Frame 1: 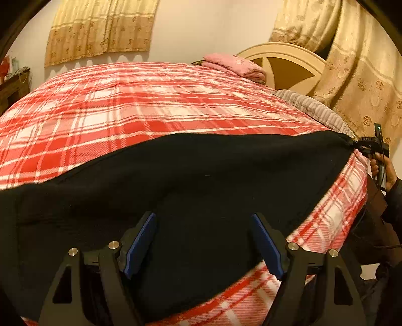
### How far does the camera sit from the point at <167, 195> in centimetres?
13.3 cm

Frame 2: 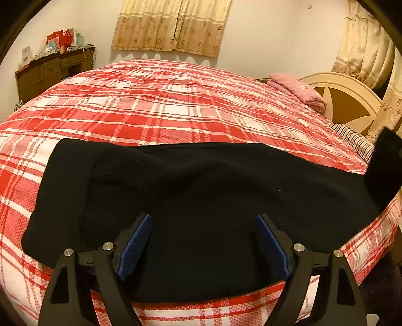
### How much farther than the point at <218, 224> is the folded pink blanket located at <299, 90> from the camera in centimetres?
87.8 cm

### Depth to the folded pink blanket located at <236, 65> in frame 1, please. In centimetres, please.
106.6 cm

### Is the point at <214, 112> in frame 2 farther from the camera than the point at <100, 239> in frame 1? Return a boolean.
True

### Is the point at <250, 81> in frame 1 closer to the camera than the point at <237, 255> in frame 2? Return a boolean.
False

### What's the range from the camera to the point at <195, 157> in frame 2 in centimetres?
14.8 cm

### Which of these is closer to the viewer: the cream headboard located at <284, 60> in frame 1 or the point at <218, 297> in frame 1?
The point at <218, 297> in frame 1

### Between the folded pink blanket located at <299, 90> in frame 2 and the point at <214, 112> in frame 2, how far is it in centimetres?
121.7 cm

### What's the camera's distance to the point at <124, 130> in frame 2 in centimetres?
18.5 cm

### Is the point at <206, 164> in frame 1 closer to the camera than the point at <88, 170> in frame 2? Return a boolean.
False

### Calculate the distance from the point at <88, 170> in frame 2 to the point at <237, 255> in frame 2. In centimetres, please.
13.7 cm

